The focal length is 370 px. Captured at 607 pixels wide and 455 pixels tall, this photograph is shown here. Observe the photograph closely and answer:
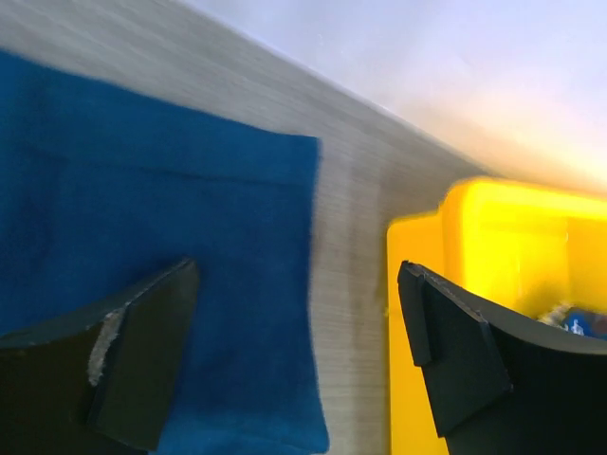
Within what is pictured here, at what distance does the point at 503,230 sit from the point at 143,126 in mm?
250

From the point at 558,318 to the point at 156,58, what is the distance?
0.31 metres

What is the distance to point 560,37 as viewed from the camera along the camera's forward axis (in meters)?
0.15

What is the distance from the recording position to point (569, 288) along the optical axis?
0.32 m

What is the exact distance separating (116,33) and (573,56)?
0.19m

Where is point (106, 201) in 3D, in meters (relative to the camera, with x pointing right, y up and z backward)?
(-0.074, 0.010, -0.138)

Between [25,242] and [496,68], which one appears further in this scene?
[496,68]

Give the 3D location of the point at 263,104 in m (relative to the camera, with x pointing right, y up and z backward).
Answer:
(-0.020, 0.059, -0.178)

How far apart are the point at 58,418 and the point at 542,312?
0.33 m

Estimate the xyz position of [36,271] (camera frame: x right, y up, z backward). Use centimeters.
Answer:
(-9.2, -1.5, -12.6)

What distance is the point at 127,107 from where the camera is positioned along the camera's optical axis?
14.5cm

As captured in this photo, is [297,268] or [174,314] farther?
[297,268]

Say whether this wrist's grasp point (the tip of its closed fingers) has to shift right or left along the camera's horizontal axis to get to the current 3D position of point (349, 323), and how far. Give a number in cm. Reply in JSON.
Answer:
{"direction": "right", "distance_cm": 2.6}

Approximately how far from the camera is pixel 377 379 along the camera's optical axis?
0.671ft

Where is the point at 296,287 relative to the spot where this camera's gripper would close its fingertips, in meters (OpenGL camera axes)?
(-0.001, -0.011, -0.032)

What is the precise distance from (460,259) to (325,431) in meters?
0.11

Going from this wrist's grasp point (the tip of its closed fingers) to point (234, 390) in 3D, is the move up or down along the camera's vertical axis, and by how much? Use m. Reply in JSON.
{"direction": "down", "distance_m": 0.053}

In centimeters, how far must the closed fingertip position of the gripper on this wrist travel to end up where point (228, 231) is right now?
3.8

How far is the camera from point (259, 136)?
0.17 meters

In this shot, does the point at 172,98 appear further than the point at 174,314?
Yes

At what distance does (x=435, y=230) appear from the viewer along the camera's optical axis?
178 mm

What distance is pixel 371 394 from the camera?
20.2cm

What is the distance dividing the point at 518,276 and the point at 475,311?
224 millimetres

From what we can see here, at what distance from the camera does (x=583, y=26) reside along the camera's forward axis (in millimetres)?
139

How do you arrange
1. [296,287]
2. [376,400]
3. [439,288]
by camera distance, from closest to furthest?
[439,288] → [296,287] → [376,400]

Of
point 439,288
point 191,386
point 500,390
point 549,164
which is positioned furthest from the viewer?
point 549,164

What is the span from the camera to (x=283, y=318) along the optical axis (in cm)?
17.7
